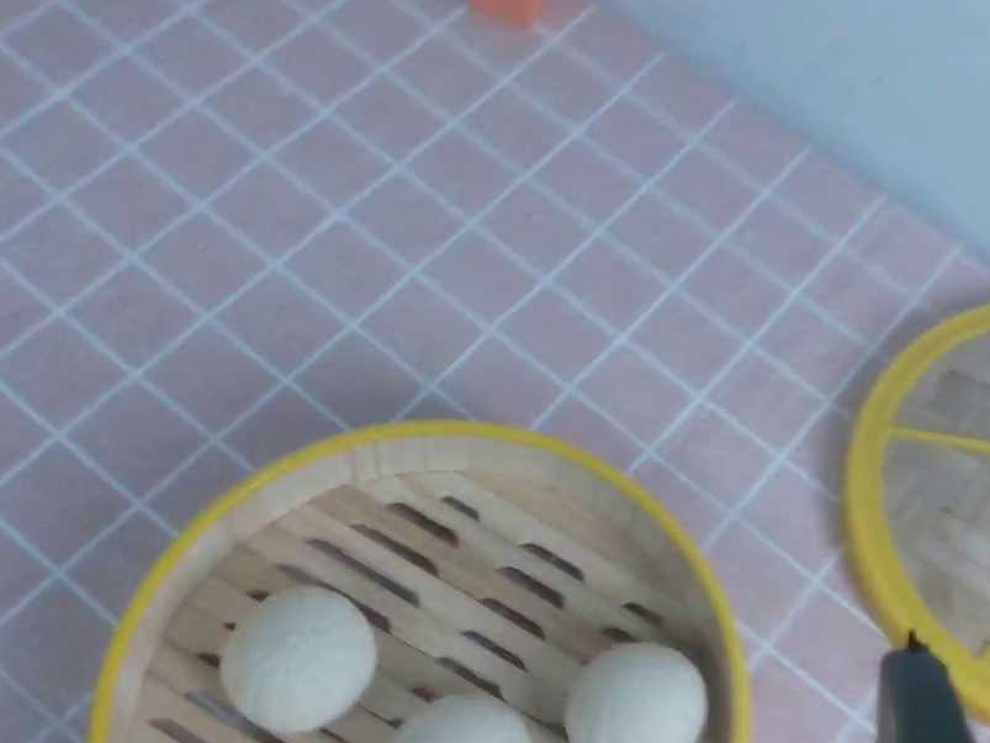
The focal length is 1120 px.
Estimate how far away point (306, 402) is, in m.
0.490
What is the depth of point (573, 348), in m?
0.512
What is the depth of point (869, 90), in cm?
53.3
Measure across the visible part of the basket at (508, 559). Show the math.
Real size: about 21.9 cm
Opposite edges: (107, 653), (741, 653)
Apparent size = 741 - 107 = 634 px
